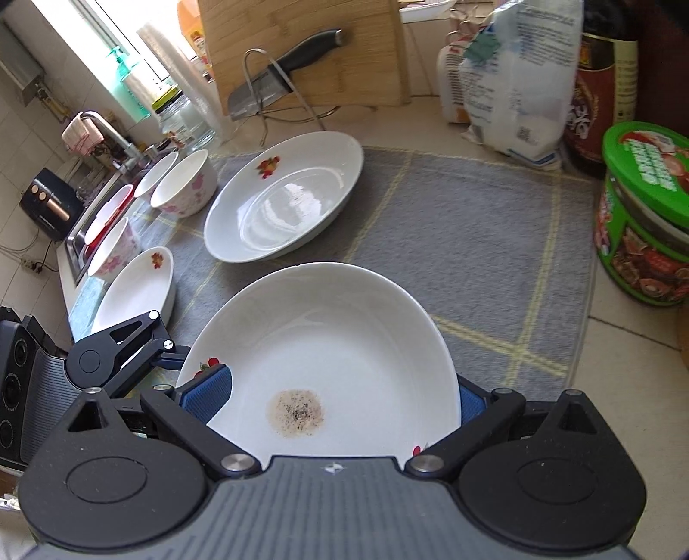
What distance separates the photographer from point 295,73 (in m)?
0.302

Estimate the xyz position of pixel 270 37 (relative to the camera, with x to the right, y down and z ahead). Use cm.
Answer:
(-7.6, -31.3, 29.1)

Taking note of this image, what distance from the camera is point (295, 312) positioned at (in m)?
0.171

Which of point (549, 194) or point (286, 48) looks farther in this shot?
point (286, 48)

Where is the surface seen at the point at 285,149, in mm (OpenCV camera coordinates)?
(-56, -170, 344)

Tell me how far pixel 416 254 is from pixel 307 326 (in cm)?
10.5

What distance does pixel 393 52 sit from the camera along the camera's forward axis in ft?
0.722

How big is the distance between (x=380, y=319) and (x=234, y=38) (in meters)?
0.443

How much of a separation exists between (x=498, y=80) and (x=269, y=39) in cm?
27.4

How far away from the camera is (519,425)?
0.078 meters

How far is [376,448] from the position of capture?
132 mm

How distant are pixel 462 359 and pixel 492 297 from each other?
0.046 metres

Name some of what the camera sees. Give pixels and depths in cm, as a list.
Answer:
- white fruit-printed ceramic plate [336,345]: 16.1 cm

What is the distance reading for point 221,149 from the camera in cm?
51.2

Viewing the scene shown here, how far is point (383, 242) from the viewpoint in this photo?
0.246 m

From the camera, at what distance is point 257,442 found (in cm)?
15.7

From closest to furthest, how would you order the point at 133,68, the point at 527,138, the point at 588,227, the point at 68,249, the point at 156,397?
the point at 156,397 → the point at 588,227 → the point at 527,138 → the point at 133,68 → the point at 68,249

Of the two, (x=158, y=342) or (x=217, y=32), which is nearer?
(x=158, y=342)
